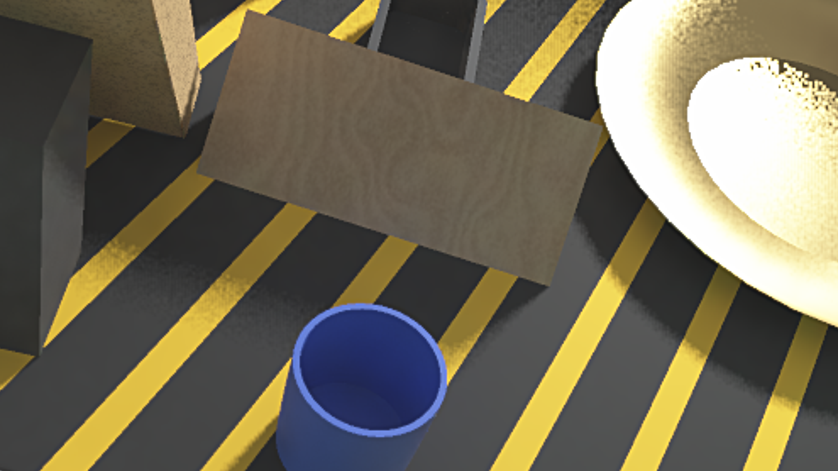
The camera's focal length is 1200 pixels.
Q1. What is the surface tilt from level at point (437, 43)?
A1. Approx. 0 deg

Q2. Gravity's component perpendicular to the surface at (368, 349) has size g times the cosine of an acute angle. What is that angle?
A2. Approx. 88 deg

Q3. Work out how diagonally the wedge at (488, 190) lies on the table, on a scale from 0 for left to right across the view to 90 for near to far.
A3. Approx. 12 deg

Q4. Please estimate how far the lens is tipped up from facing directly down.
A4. Approx. 42 deg

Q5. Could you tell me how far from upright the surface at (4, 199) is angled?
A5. Approx. 0 deg

